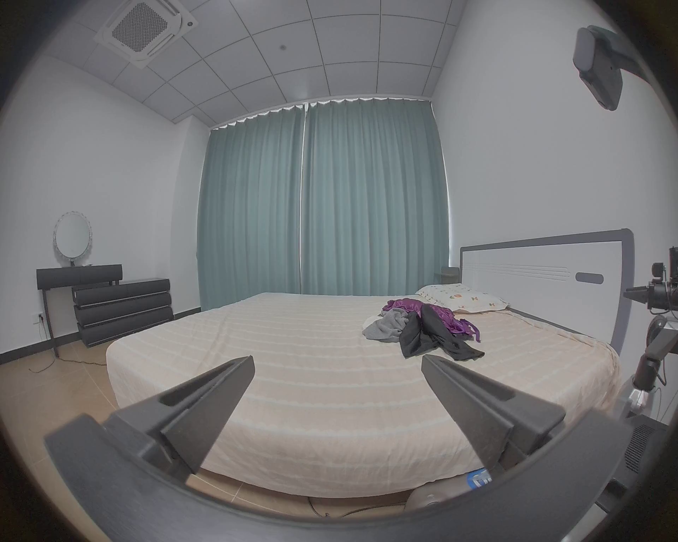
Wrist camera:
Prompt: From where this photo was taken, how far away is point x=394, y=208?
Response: About 6.2 feet

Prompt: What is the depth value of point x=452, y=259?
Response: About 5.9 feet

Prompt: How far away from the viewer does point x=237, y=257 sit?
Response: About 7.0 feet

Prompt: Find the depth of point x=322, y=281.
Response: About 6.7 feet

